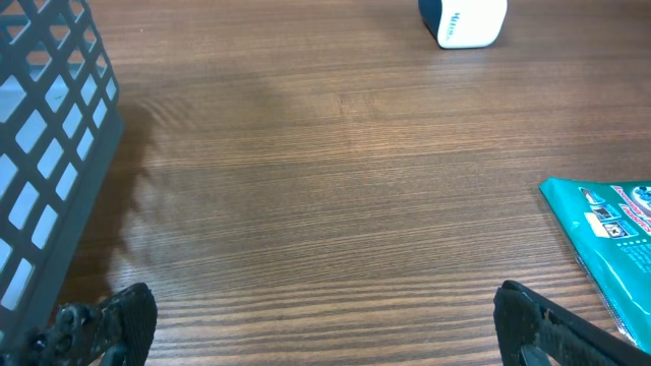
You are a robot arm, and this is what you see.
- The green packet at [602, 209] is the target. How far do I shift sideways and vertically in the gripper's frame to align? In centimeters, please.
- Go 22.5 centimeters right and 6.3 centimeters down.
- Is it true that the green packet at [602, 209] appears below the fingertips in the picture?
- No.
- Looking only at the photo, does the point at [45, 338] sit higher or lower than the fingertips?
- The point at [45, 338] is lower in the photo.
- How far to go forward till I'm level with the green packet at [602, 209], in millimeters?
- The green packet at [602, 209]: 159 millimeters.
